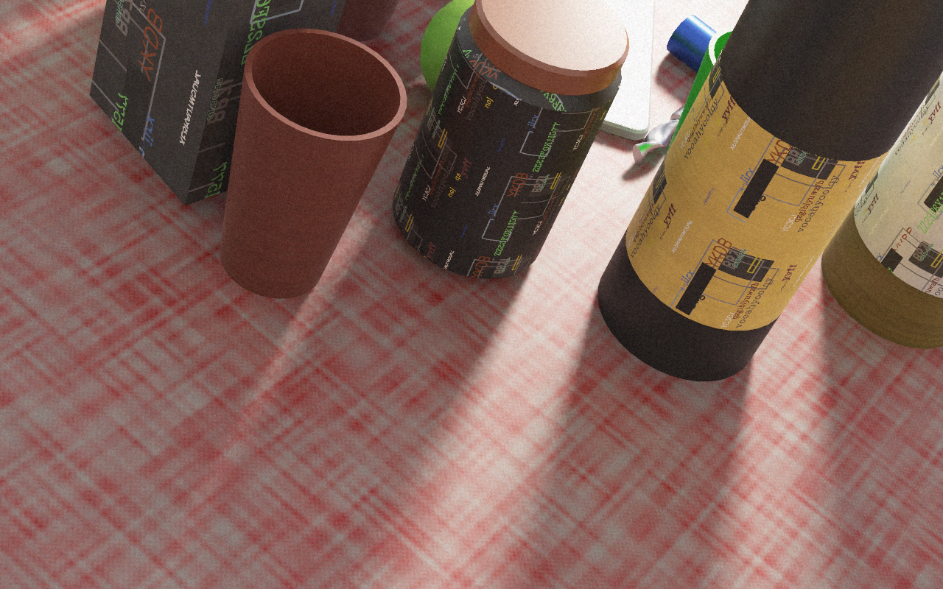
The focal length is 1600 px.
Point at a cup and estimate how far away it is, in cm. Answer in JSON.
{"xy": [300, 166], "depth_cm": 68.0}
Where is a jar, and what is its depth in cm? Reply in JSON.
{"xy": [508, 131], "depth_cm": 72.6}
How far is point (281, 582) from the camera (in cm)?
65.0
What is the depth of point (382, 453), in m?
0.710
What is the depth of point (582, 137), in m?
0.740
